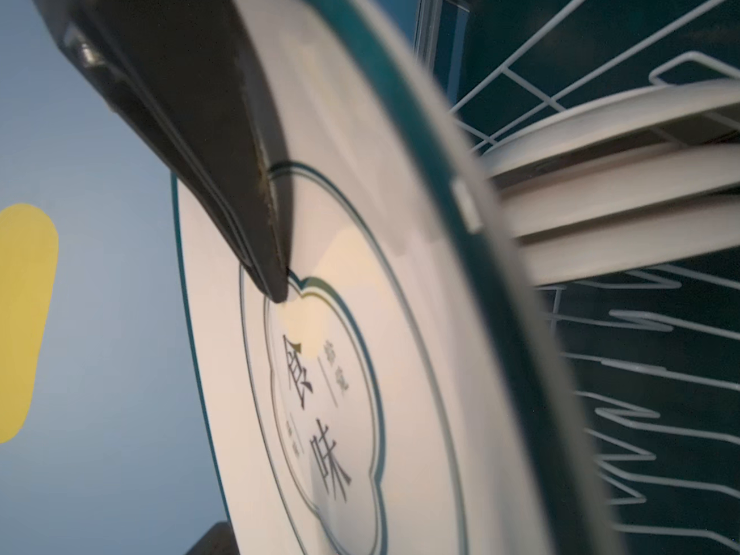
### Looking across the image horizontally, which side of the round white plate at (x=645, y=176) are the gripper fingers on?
left

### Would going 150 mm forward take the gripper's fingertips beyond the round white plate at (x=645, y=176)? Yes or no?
yes

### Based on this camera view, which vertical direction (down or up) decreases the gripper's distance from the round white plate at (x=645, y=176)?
up

